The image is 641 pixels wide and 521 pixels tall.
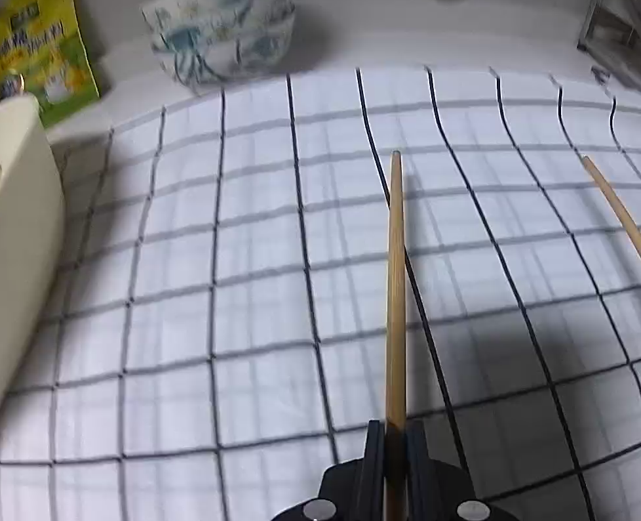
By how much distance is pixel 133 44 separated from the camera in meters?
0.348

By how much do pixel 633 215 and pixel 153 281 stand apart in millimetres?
281

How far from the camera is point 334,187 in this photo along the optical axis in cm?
22.2

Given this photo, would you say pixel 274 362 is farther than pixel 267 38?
No

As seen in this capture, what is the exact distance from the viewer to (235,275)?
192mm

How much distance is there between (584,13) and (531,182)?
333 mm

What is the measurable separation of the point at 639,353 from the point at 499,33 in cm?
37.7

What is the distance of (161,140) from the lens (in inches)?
10.29

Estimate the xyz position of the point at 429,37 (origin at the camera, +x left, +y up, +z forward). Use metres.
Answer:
(-0.098, 0.234, 0.358)

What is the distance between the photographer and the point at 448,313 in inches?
6.62

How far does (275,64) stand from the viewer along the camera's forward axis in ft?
0.968

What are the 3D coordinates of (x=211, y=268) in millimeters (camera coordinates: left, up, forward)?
(55, -2, 197)

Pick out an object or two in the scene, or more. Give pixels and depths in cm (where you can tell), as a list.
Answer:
- checked cloth (238, 299): 18.4 cm
- cream bowl (2, 299)
- yellow-green pouch (42, 50)
- patterned bowl (222, 27): 23.8 cm
- wooden chopstick (396, 299): 14.9 cm

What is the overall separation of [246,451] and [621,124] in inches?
13.00

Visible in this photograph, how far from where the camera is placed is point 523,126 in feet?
0.801

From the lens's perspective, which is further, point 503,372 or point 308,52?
point 308,52

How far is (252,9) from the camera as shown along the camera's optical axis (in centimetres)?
23.7

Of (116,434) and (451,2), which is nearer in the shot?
(116,434)
